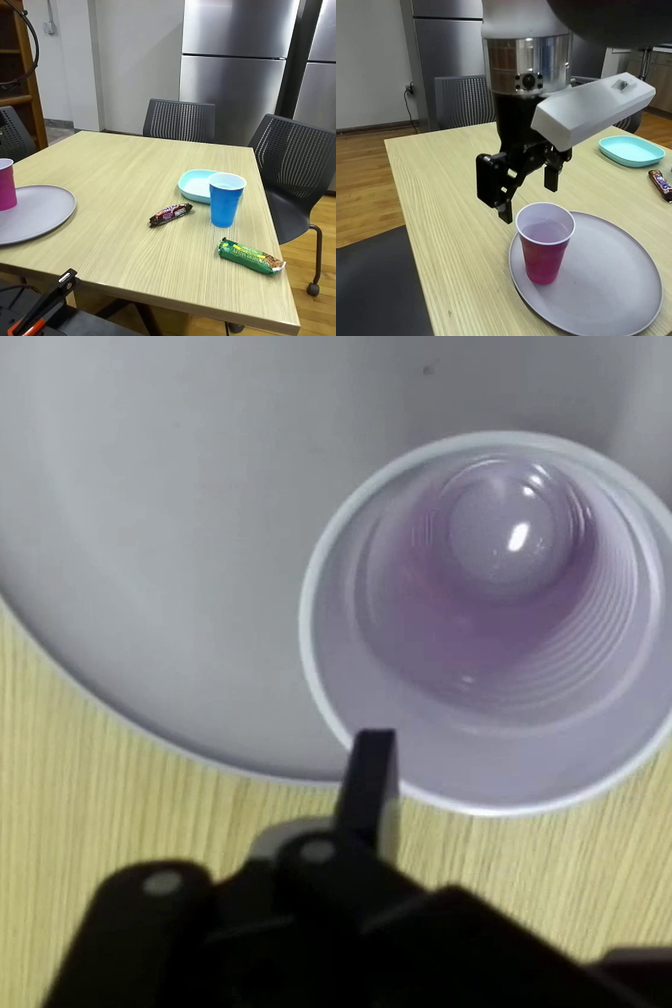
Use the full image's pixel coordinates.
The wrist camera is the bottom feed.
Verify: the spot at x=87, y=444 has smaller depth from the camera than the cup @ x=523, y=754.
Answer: no
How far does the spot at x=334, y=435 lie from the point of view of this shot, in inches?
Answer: 12.1 inches
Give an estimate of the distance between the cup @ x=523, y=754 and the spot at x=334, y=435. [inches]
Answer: 5.4 inches
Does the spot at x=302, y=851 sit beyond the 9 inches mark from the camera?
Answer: no
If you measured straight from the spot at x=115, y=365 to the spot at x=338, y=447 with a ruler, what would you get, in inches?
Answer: 3.2 inches
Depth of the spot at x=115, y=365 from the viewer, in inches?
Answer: 12.5 inches
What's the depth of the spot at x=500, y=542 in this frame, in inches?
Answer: 11.8 inches
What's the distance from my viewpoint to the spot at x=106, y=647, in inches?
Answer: 13.7 inches
